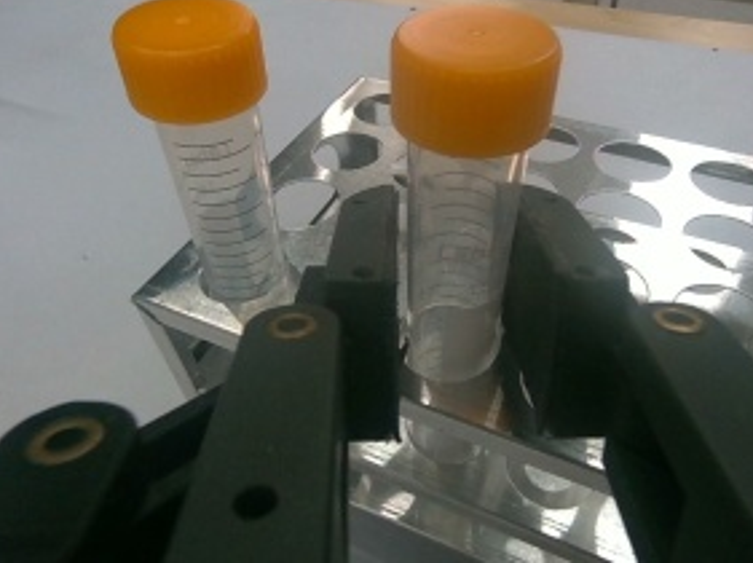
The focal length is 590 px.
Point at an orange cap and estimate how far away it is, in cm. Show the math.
Position in the image: (186, 36)
Endpoints: (123, 70), (260, 47)
Size in the image = sqrt((260 - 123)^2 + (70 - 47)^2) = 139 px
Physical size: about 1.9 cm
Distance = focal length * physical size / size in the image = 590 * 1.9 / 139 = 8.1 cm
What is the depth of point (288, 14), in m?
0.412
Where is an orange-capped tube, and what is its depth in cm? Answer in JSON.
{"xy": [475, 54], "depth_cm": 5.9}
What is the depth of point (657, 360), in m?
0.064
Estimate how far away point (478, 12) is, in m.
0.067
